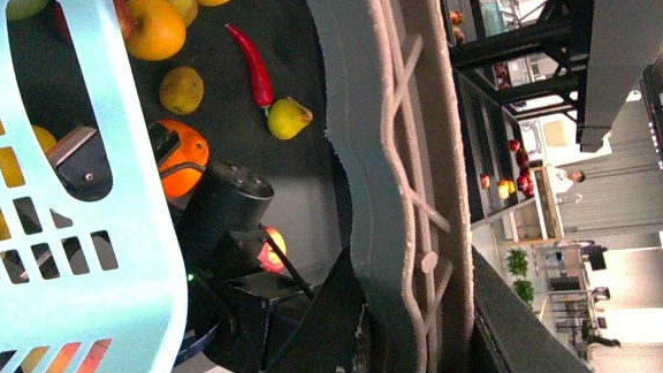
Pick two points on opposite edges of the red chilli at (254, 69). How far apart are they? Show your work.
Real size ≈ 13.6 cm
Edge pixels: (239, 30), (269, 106)
Size in pixels = √((269 - 239)² + (106 - 30)²) = 82 px
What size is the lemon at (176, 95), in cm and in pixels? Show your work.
Real size ≈ 6.2 cm
Edge pixels: (165, 107), (198, 74)
Size in pixels = √((198 - 165)² + (107 - 74)²) = 47 px
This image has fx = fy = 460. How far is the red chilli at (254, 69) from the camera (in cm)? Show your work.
Distance from the camera = focal length · real size / size in pixels = 460 · 13.6 / 82 = 76.3 cm
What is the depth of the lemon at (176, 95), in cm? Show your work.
Distance from the camera = focal length · real size / size in pixels = 460 · 6.2 / 47 = 60.7 cm
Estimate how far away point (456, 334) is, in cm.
7.1
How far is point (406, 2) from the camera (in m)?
0.067
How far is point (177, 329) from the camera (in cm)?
24.1
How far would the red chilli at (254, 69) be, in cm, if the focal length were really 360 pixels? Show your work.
Distance from the camera = focal length · real size / size in pixels = 360 · 13.6 / 82 = 59.7 cm
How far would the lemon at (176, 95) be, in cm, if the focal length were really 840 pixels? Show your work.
Distance from the camera = focal length · real size / size in pixels = 840 · 6.2 / 47 = 110.8 cm
